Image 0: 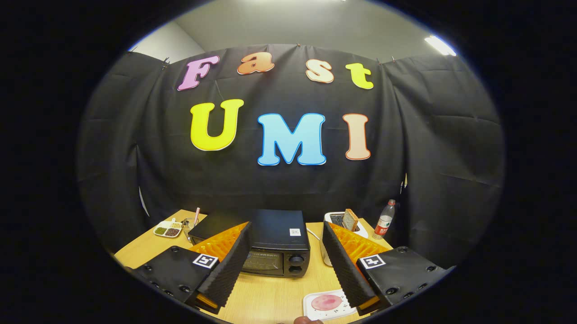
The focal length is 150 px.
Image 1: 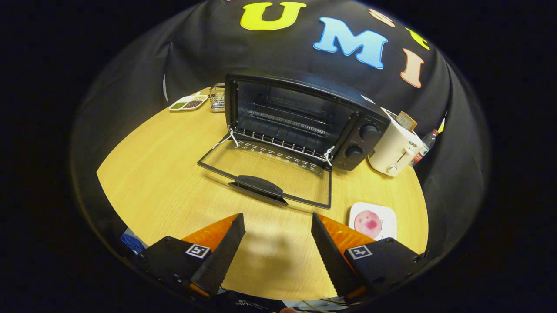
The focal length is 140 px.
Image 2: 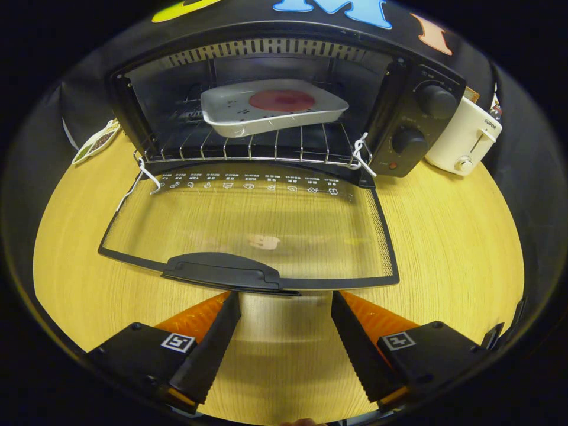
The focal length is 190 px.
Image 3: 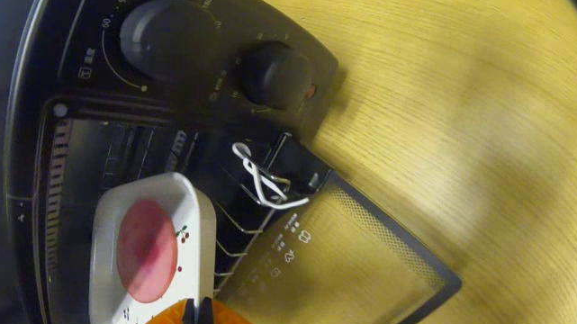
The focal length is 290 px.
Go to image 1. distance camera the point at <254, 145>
363 millimeters
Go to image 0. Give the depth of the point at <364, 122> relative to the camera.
771 millimeters
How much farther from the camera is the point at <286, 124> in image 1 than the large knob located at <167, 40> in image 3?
289 millimeters
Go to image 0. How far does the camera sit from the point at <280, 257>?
306 millimeters
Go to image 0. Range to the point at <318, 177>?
786 millimeters
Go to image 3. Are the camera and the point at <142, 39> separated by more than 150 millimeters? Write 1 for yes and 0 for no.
0
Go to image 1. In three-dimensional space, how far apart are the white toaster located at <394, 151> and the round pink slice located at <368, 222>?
229 millimeters
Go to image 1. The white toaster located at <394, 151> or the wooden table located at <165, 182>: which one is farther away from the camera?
The white toaster
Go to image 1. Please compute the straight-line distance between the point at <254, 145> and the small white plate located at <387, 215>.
404 millimeters
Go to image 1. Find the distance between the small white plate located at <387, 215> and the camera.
262 millimeters
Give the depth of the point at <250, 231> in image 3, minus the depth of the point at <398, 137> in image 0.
-544 millimeters
